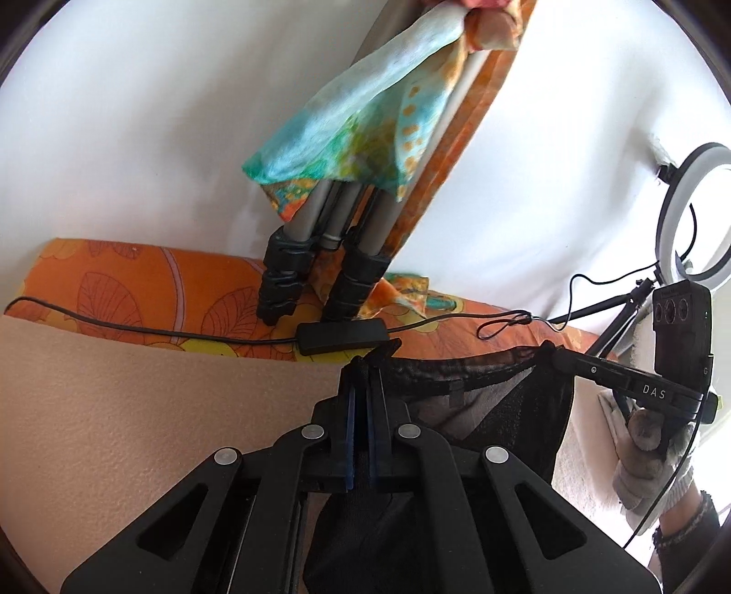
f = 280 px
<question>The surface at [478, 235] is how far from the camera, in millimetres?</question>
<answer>About 252 millimetres.</answer>
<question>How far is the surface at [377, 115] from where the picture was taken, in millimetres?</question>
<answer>The surface at [377, 115] sits about 98 millimetres away.</answer>
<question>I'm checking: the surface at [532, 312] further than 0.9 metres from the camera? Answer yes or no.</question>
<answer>No.</answer>
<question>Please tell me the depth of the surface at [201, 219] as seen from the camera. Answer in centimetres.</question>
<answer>Around 19.4 centimetres.</answer>
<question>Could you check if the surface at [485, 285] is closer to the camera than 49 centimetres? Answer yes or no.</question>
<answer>Yes.</answer>
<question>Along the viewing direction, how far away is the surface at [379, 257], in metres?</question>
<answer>Maybe 0.174 metres.</answer>
